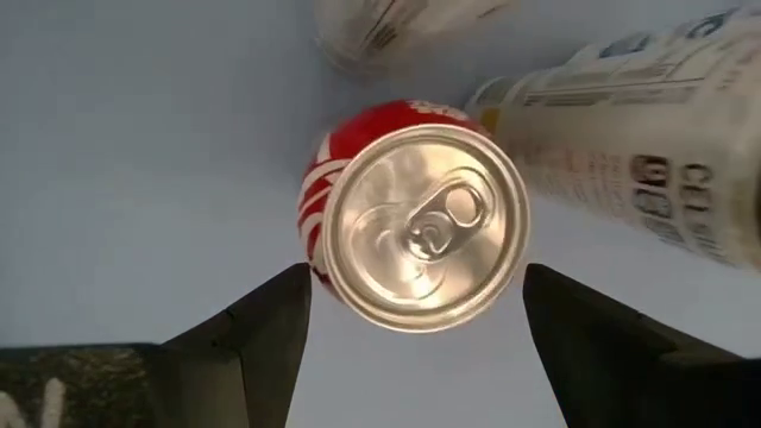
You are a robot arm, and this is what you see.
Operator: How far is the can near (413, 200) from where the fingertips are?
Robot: Looks like 2.5 cm.
